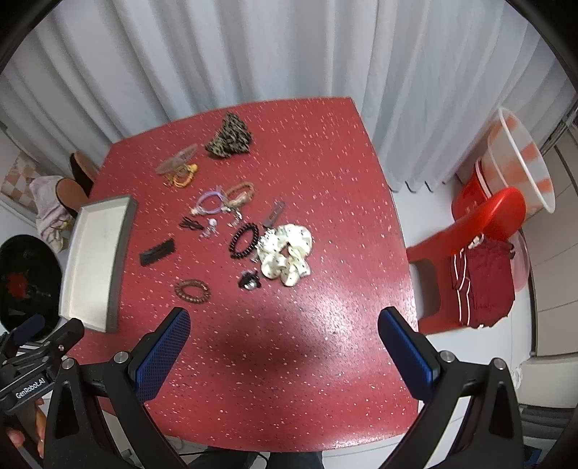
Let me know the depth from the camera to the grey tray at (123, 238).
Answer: roughly 356 mm
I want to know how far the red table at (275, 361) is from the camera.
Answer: roughly 287 mm
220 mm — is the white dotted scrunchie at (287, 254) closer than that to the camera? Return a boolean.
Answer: false
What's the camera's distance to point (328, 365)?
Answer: roughly 280 mm
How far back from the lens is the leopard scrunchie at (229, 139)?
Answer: roughly 395 mm
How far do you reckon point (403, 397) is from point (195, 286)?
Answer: roughly 378 mm
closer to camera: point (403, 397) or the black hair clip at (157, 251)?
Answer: point (403, 397)
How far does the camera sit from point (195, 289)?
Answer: roughly 331 mm
